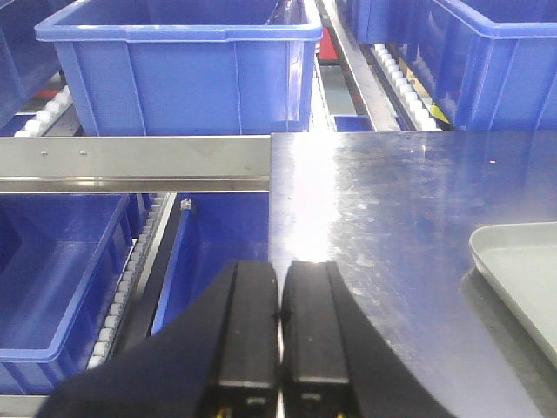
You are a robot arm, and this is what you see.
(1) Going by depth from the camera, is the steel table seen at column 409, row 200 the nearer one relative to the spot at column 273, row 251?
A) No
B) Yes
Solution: A
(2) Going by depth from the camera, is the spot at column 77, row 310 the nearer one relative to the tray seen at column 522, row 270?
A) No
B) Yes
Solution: A
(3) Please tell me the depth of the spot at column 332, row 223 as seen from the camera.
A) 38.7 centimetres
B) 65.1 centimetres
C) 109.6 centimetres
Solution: A
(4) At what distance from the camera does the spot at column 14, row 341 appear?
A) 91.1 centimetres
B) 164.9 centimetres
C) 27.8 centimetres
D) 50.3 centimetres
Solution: A
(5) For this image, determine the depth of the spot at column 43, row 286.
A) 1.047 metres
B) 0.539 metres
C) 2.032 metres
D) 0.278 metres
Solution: A
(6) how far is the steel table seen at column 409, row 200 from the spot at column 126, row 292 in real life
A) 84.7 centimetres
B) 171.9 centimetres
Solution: A
